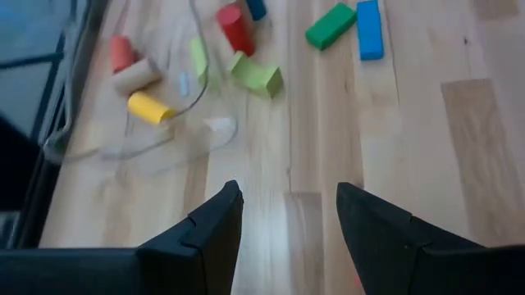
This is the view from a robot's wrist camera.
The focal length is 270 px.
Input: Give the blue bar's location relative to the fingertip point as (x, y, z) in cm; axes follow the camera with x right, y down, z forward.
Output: (11.3, -16.0, 19.9)
